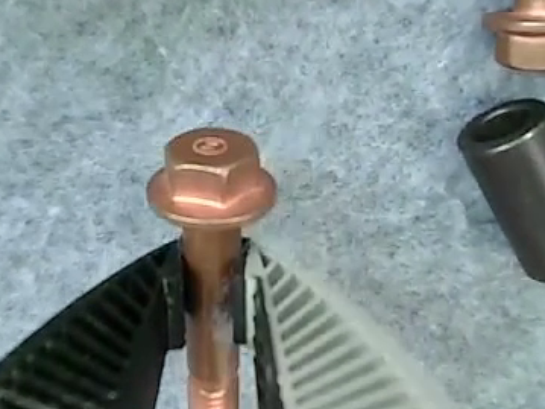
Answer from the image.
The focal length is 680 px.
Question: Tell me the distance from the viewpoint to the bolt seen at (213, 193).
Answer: about 11.1 centimetres

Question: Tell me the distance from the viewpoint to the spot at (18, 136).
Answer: about 14.0 centimetres

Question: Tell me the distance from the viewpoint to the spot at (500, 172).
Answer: about 13.1 centimetres

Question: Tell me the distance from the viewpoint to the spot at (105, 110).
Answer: about 13.8 centimetres

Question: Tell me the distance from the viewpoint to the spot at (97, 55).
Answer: about 13.3 centimetres

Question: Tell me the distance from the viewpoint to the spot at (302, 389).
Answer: about 9.2 centimetres

